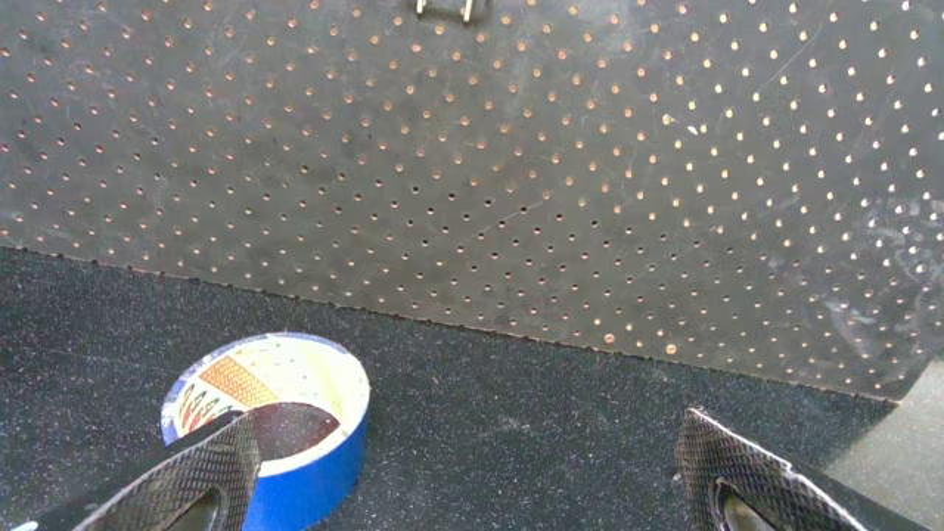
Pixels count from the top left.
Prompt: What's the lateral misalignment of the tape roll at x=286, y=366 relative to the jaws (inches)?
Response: Left: 3.9 in.

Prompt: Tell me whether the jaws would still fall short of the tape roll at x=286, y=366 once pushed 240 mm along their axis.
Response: Nope.

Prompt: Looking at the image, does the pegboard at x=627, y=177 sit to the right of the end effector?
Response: Yep.

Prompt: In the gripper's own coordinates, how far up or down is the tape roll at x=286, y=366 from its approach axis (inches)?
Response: Down: 3.6 in.

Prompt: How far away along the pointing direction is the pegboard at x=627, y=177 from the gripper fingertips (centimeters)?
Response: About 24.8 cm.

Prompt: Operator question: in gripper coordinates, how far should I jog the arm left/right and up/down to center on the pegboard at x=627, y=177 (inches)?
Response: Right: 4.0 in / down: 1.0 in.

